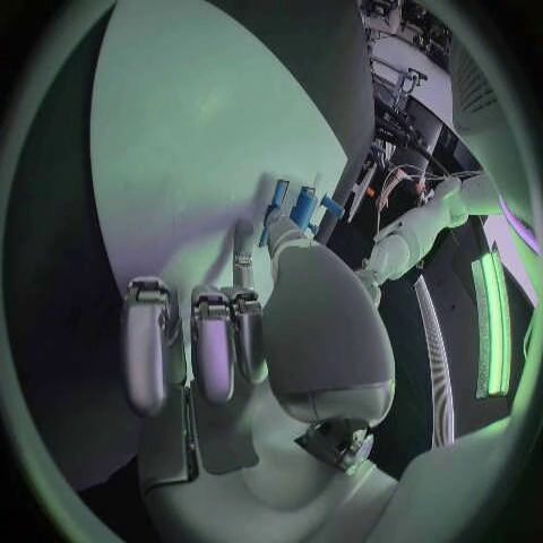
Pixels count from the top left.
In terms of distance from the camera, does point (x=260, y=214) exceed point (x=183, y=236)? Return a boolean.
True
In terms of distance from the camera, does point (x=272, y=103) exceed point (x=153, y=195)? Return a boolean.
True
In terms of distance from the camera, does point (x=300, y=127) exceed point (x=356, y=140)? Return a boolean.
False
I want to know how far point (x=327, y=145) is from the camera. Give it in inches.
Approx. 7 in.
If you measured straight from point (x=183, y=236) to point (x=300, y=127) with a ruler, what would you get? Give it in inches.
Approx. 5 in.
I'm wondering how far point (x=356, y=140) is from point (x=327, y=145). Give it in inches.
Approx. 8 in.
